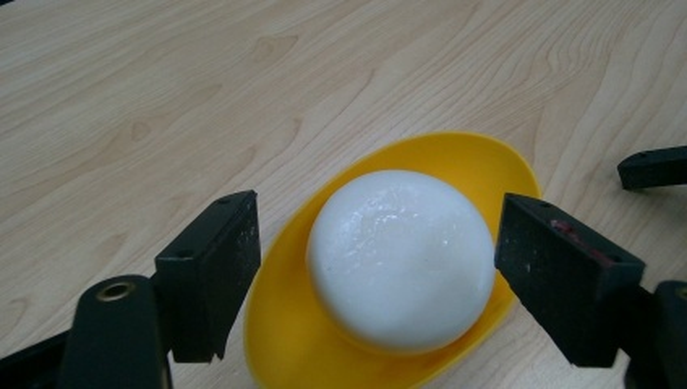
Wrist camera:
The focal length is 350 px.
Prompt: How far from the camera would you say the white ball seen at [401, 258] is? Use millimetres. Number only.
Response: 113

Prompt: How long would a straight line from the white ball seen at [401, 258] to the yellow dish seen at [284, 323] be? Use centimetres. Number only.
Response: 4.8

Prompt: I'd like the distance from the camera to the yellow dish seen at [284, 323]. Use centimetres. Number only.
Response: 12.4

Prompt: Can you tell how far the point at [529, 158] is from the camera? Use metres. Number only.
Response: 0.208

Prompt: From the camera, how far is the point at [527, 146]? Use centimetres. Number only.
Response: 21.2

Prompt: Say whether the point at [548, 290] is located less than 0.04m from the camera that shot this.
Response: no

